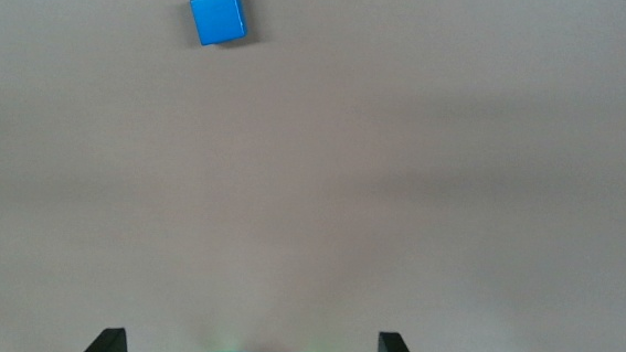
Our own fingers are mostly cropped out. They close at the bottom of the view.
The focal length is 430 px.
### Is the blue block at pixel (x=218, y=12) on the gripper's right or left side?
Left.

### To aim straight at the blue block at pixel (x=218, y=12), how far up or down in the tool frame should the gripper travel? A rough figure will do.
Up 0.21 m.

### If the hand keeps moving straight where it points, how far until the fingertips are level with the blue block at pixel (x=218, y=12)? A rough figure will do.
About 0.32 m.

